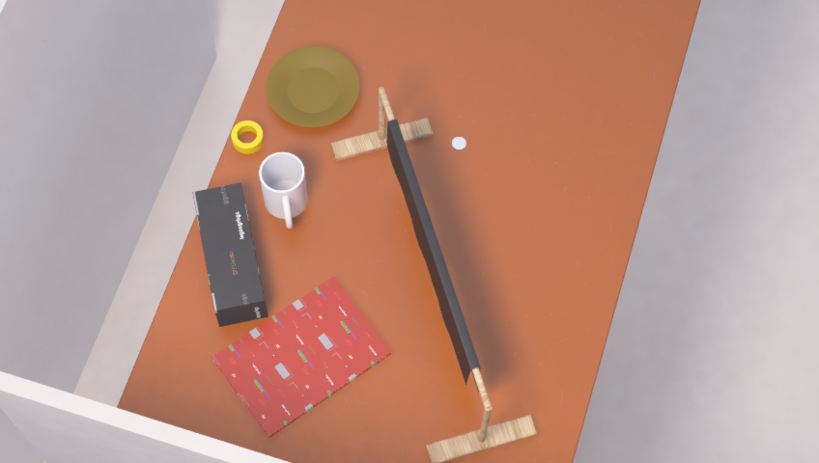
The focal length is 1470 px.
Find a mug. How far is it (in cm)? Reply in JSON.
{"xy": [284, 186], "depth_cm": 230.7}
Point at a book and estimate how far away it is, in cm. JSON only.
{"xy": [301, 356], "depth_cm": 218.9}
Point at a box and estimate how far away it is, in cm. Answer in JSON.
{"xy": [230, 255], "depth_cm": 218.6}
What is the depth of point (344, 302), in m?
2.224
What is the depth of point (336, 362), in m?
2.186
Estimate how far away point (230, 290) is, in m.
2.163
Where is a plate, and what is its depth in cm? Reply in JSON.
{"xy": [313, 86], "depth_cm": 238.0}
